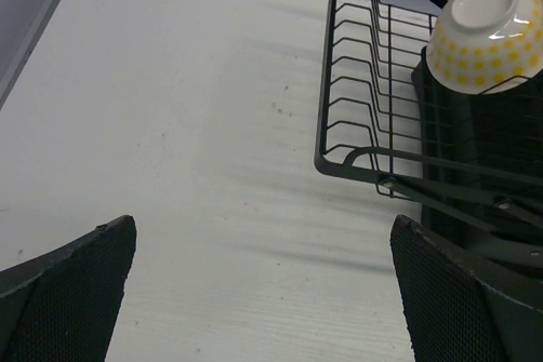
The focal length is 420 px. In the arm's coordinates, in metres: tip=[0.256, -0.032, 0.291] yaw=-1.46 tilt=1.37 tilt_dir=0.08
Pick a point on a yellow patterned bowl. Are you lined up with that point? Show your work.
Yellow patterned bowl: at (494, 37)
Spot straight below the gripper: (220, 354)
Gap right in the image ≈ 0.216 m
Gap up in the image ≈ 0.243 m
Image right, in the arm's axes = (cos(yaw), sin(yaw)) = (cos(-1.46), sin(-1.46)) = (0.111, -0.994)
Image up, in the arm's axes = (-sin(yaw), cos(yaw)) = (0.994, 0.111)
Move = gap right × image right + gap up × image up = 0.216 × (0.111, -0.994) + 0.243 × (0.994, 0.111) = (0.266, -0.188) m
Goal = tip + move = (0.256, -0.032) + (0.266, -0.188) = (0.522, -0.220) m
Length of the move = √(0.266² + (-0.188)²) = 0.326 m
Lined up (within 0.02 m)? 0.326 ≥ 0.02, so no
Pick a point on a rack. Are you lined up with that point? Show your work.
Rack: at (508, 189)
Spot straight below the gripper: (220, 354)
Gap right in the image ≈ 0.214 m
Gap up in the image ≈ 0.107 m
Image right, in the arm's axes = (cos(yaw), sin(yaw)) = (cos(-1.46), sin(-1.46)) = (0.111, -0.994)
Image up, in the arm's axes = (-sin(yaw), cos(yaw)) = (0.994, 0.111)
Move = gap right × image right + gap up × image up = 0.214 × (0.111, -0.994) + 0.107 × (0.994, 0.111) = (0.130, -0.201) m
Goal = tip + move = (0.256, -0.032) + (0.130, -0.201) = (0.386, -0.233) m
Length of the move = √(0.130² + (-0.201)²) = 0.239 m
Lined up (within 0.02 m)? 0.239 ≥ 0.02, so no
